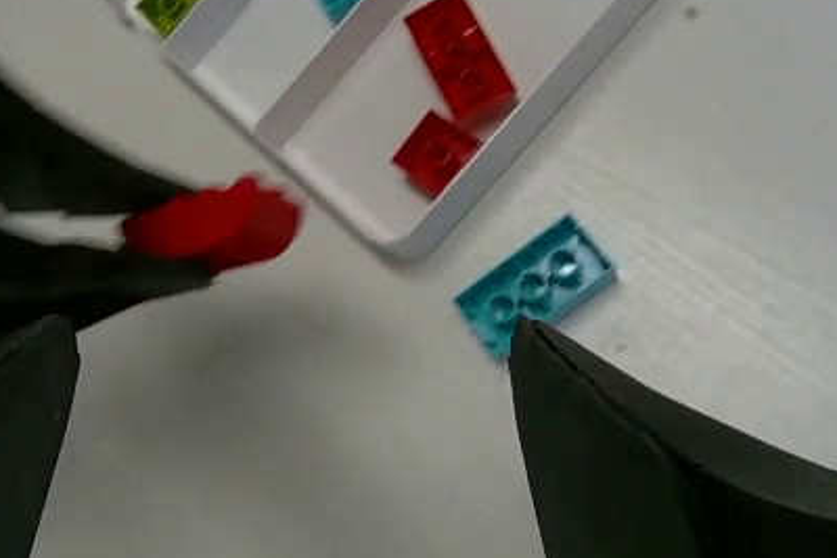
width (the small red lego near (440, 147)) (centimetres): 2.8
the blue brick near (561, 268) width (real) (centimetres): 3.5
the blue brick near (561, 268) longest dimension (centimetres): 6.3
